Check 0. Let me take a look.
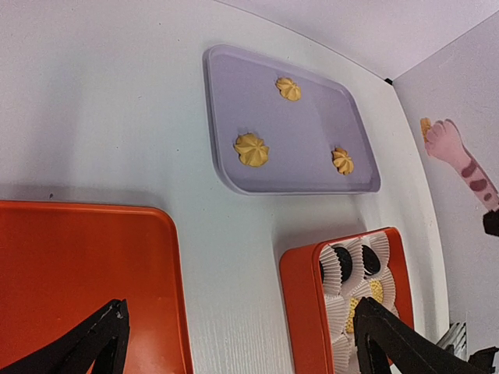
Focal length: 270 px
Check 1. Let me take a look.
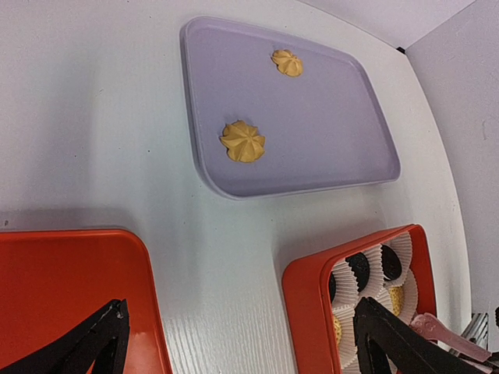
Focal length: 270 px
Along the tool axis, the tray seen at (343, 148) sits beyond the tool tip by 9.6 in.
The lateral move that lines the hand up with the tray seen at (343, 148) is 5.0 in right.
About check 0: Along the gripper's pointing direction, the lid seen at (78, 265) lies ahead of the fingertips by 2.9 in.
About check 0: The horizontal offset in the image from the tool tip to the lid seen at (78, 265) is 5.3 in left.
